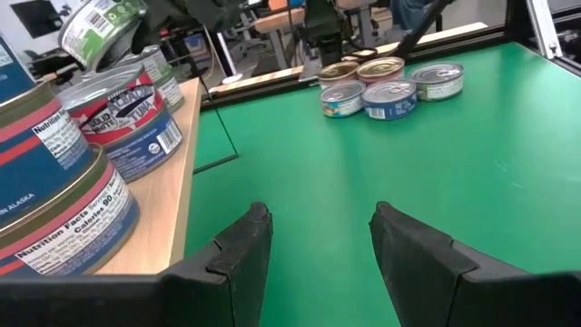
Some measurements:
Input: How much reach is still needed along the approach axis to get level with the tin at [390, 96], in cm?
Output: 37.8
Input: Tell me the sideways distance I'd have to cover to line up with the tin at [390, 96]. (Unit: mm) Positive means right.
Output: +143
